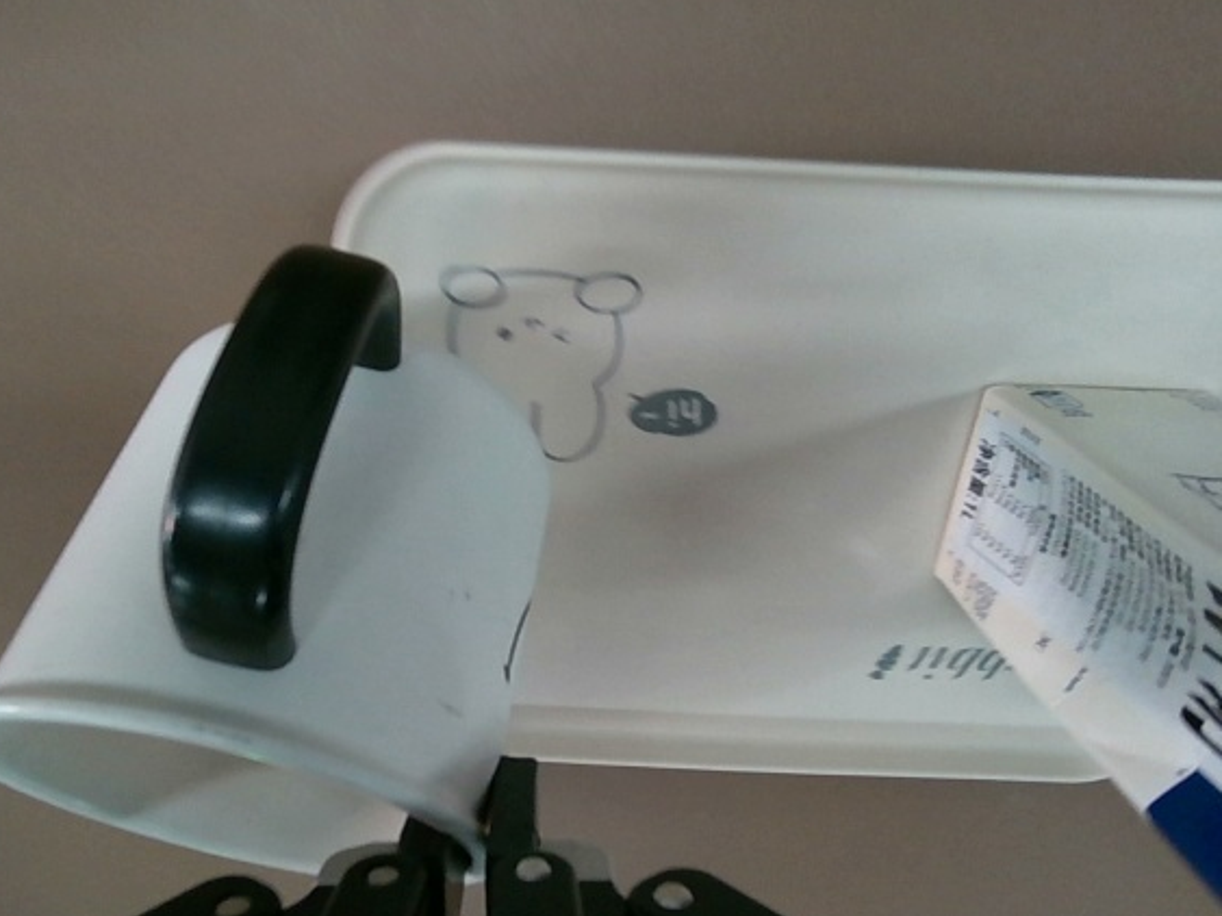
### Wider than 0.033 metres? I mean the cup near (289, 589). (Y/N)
Y

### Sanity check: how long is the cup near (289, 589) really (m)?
0.116 metres

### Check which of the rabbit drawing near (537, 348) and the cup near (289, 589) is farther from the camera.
the rabbit drawing

